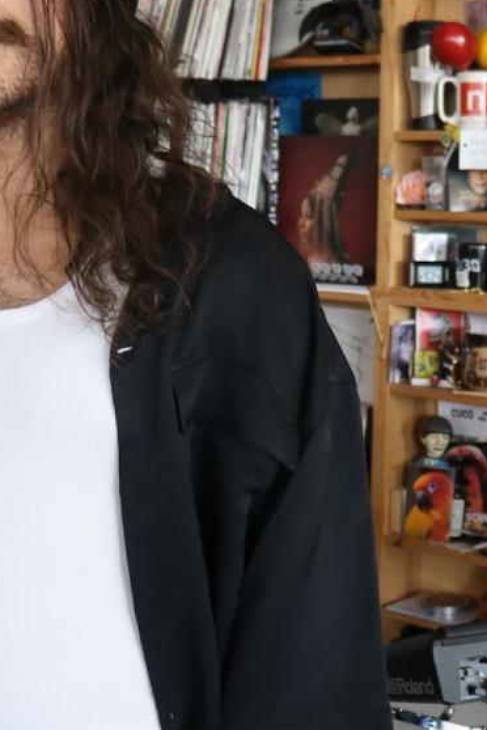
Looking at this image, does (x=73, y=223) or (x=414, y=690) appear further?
(x=414, y=690)

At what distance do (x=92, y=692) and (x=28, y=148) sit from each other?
1.90ft

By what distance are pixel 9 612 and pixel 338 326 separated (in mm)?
2219

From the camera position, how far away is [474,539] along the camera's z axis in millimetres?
3154

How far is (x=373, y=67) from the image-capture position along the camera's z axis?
11.0ft

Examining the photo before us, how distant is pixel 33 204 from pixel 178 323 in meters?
0.24

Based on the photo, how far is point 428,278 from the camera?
124 inches

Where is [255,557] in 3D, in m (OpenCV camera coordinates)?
(0.01, 0.19, 1.35)

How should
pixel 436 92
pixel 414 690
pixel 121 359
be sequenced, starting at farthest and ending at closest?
pixel 436 92, pixel 414 690, pixel 121 359

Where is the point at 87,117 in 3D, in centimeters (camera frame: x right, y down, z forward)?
(-17, -27, 151)

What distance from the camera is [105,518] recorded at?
133 centimetres

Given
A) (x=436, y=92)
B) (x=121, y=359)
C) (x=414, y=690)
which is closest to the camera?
(x=121, y=359)

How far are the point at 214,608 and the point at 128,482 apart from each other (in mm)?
161

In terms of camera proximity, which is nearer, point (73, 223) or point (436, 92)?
point (73, 223)

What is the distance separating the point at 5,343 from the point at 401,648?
3.04ft

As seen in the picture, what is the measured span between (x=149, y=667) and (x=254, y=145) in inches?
82.9

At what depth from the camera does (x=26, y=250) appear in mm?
1444

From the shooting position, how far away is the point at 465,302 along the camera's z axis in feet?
10.1

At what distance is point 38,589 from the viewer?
4.31 feet

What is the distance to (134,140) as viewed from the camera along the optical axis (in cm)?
155

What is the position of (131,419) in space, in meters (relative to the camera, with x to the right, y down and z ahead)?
(-0.11, 0.05, 1.32)

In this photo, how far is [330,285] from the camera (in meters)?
3.37

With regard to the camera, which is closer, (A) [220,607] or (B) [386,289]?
(A) [220,607]
